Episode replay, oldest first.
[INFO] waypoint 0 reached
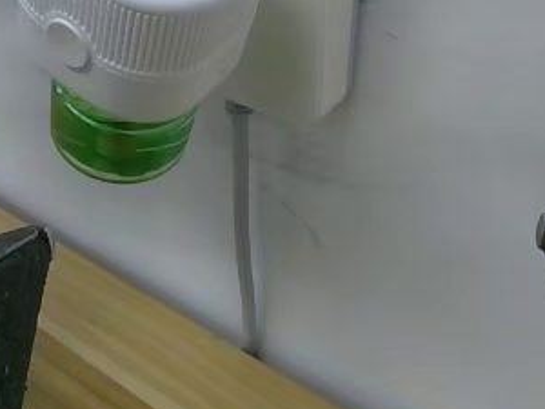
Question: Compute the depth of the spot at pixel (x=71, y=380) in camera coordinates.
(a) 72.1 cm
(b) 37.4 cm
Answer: b

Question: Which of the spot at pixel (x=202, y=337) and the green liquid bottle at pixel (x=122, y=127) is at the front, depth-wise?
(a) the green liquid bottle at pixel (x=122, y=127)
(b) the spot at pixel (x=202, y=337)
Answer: a

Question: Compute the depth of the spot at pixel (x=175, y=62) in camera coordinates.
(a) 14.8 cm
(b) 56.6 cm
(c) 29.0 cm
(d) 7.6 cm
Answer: a

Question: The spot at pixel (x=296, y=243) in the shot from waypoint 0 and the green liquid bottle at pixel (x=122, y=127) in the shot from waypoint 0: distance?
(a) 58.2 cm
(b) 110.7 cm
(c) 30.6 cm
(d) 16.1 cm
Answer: d

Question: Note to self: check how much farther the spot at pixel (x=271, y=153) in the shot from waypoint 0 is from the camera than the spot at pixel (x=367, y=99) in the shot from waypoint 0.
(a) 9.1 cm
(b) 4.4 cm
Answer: b

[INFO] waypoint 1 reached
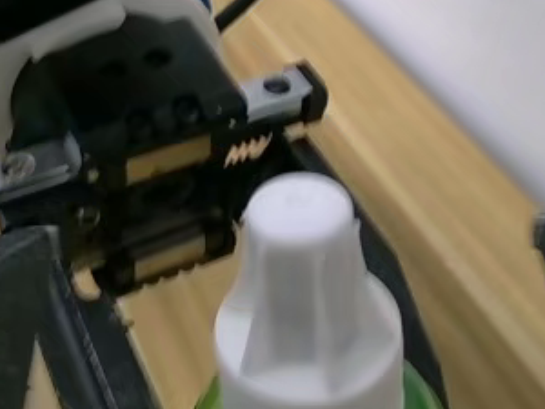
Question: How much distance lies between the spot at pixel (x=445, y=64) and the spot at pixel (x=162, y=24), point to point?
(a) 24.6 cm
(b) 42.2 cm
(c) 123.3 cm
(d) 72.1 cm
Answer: a

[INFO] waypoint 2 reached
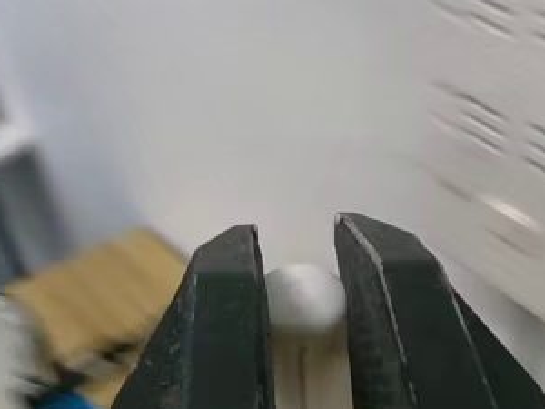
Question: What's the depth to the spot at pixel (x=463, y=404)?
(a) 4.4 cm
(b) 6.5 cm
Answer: b

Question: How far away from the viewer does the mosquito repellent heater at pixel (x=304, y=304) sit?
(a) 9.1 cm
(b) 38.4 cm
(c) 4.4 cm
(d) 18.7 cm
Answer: a

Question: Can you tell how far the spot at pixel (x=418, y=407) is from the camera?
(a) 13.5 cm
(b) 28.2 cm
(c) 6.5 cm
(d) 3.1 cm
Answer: c

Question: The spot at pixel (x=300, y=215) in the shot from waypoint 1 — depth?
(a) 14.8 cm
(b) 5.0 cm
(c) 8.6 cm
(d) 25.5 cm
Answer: c

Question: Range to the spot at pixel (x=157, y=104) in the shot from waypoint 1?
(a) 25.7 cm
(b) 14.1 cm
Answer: b

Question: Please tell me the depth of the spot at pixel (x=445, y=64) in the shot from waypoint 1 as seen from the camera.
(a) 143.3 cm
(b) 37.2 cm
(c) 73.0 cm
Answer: b

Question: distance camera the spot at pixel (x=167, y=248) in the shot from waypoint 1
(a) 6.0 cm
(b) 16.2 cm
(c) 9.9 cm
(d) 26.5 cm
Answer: b

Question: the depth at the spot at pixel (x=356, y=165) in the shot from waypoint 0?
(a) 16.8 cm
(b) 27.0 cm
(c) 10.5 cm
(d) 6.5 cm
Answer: b

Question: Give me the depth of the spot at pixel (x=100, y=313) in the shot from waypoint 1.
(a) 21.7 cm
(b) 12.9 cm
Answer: b

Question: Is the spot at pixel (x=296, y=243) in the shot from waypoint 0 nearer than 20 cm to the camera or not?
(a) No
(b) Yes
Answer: a

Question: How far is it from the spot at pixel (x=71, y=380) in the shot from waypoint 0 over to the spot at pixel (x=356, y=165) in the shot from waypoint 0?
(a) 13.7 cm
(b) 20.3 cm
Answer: b

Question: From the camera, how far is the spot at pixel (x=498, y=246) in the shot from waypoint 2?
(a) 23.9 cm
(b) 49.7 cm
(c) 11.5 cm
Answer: a

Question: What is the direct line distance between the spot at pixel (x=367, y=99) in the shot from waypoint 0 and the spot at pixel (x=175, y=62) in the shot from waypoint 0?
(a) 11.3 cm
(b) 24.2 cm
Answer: a

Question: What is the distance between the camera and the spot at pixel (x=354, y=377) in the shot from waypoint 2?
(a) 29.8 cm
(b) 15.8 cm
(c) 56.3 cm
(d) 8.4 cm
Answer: d

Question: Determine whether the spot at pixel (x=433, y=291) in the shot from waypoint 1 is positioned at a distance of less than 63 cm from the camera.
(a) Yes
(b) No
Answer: a

